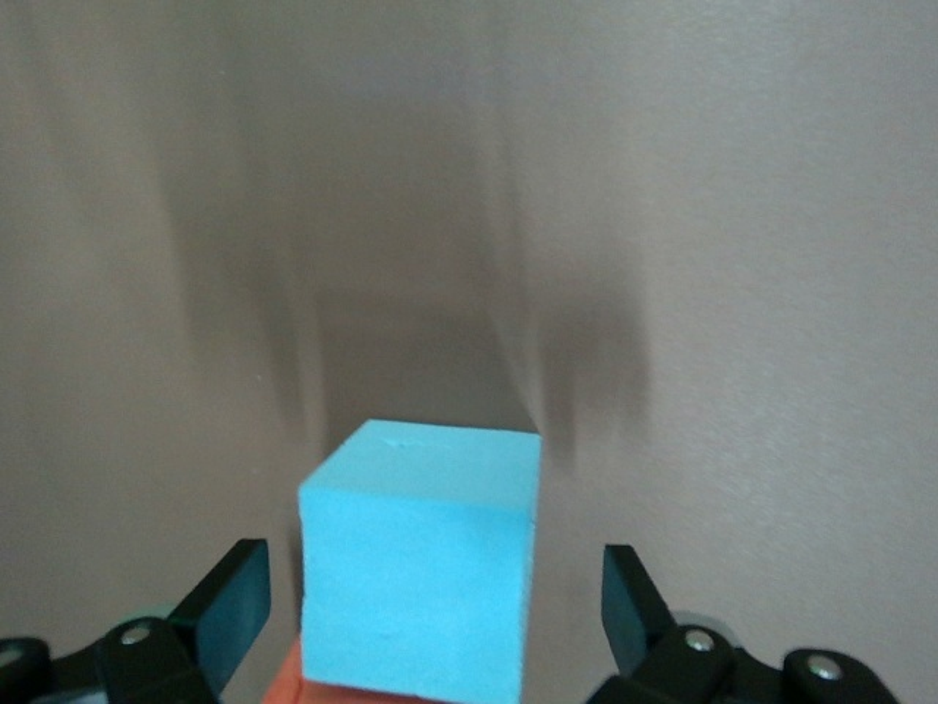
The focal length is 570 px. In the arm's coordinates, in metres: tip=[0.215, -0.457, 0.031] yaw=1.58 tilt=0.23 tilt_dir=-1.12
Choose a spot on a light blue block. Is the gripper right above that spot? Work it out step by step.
Light blue block: at (418, 580)
Spot straight below the gripper: (438, 573)
Gap right in the picture ≈ 0.002 m
Gap up in the picture ≈ 0.011 m
Picture right, in the arm's axes = (cos(yaw), sin(yaw)) = (cos(1.58), sin(1.58)) = (-0.009, 1.000)
Picture up, in the arm's axes = (-sin(yaw), cos(yaw)) = (-1.000, -0.009)
Move = gap right · picture right + gap up · picture up = 0.002 · (-0.009, 1.000) + 0.011 · (-1.000, -0.009) = (-0.011, 0.002) m
New position = tip + move = (0.215, -0.457) + (-0.011, 0.002) = (0.204, -0.455) m
Distance to move = √((-0.011)² + 0.002²) = 0.011 m
Lined up (within 0.02 m)? 0.011 < 0.02, so yes
